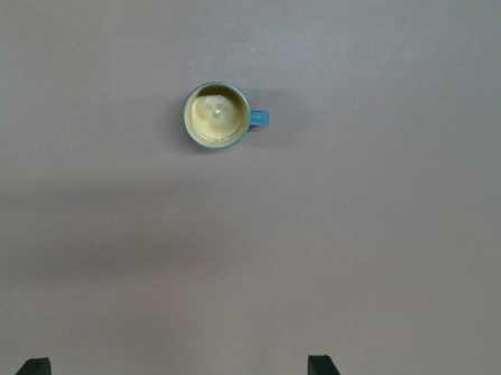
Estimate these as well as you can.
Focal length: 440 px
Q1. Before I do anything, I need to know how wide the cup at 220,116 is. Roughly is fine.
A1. Approx. 0.09 m.

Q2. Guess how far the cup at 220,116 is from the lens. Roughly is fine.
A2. Approx. 0.61 m.

